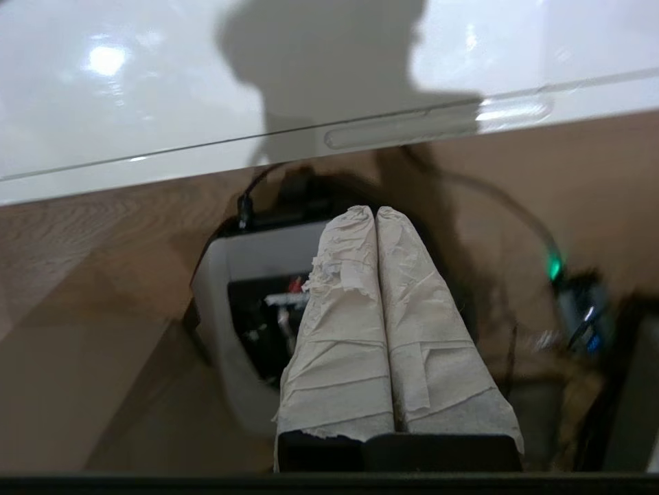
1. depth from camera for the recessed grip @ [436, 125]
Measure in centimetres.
25.2 cm
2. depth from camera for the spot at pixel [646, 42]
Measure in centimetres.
21.4 cm
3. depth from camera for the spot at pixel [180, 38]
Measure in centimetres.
24.4 cm
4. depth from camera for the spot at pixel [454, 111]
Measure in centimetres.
24.5 cm
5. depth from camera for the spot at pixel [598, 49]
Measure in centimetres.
21.9 cm
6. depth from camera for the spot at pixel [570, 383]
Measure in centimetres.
104.2 cm
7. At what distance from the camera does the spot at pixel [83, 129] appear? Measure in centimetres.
28.4 cm
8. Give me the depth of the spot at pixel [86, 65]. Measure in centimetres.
25.9 cm
